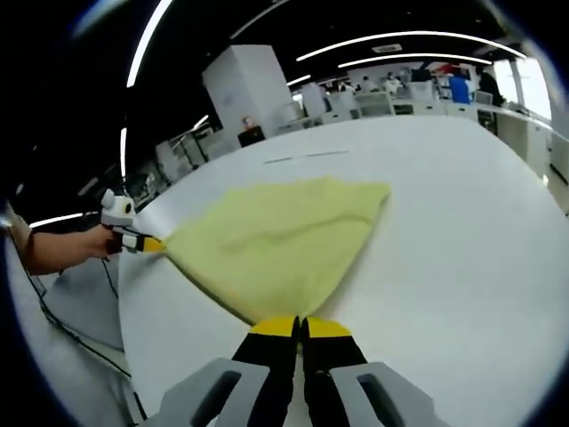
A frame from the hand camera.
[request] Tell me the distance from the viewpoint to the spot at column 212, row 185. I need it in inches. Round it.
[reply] 25 inches
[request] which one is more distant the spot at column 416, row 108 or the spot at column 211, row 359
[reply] the spot at column 416, row 108
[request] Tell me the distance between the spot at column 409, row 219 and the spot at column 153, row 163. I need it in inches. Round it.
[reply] 249 inches
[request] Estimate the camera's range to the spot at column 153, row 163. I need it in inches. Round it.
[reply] 169 inches
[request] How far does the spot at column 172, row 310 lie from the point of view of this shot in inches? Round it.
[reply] 7 inches
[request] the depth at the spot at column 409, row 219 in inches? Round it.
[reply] 6 inches
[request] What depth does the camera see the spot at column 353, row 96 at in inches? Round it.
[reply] 68 inches
